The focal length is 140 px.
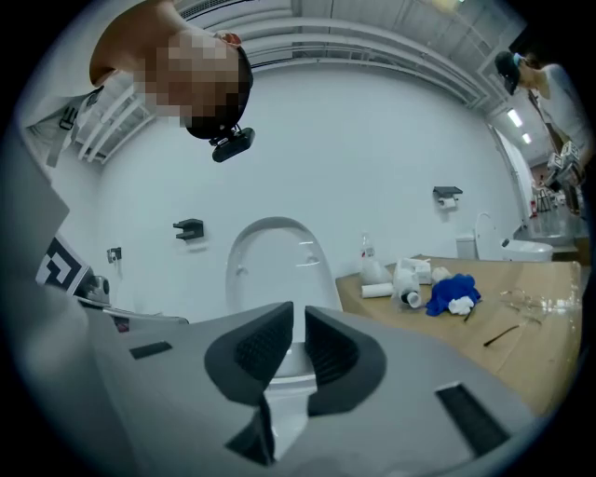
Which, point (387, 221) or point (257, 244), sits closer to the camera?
point (257, 244)

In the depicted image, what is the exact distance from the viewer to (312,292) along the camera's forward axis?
46.3 centimetres

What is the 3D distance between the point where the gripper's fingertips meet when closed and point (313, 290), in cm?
38.8

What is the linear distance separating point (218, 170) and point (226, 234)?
1.424 feet

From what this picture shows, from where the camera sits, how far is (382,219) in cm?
71.6

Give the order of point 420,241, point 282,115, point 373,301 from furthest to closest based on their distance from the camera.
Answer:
point 282,115 → point 420,241 → point 373,301

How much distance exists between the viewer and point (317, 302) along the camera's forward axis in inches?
17.80

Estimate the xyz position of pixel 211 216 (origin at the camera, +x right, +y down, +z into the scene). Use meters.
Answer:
(-0.526, -0.113, 0.761)

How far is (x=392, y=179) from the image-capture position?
736mm

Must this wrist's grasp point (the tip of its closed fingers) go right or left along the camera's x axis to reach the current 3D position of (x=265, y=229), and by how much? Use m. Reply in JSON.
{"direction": "left", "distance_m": 0.119}

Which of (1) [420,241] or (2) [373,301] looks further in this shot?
(1) [420,241]

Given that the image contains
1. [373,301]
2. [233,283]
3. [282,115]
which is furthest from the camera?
[282,115]

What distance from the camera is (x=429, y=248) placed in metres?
0.692

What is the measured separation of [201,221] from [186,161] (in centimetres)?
53.0

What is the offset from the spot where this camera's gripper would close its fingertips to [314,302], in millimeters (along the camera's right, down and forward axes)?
(59, 178, 346)

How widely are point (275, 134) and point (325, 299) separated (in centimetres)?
97.1

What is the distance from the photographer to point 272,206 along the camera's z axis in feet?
2.442

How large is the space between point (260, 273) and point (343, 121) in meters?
1.066

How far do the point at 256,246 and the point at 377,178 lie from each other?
30.29 inches

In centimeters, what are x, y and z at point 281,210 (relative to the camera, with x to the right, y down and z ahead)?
(-9.3, -13.5, 73.9)

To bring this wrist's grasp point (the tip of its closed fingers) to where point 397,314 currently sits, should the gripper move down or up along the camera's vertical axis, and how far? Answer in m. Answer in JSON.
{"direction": "down", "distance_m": 0.141}

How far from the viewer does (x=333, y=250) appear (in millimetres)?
708

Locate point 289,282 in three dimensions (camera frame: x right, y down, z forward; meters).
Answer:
(-0.035, 0.166, 0.473)

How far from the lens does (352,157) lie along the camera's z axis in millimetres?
755

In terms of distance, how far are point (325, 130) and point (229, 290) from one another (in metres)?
1.020

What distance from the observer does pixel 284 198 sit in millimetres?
745
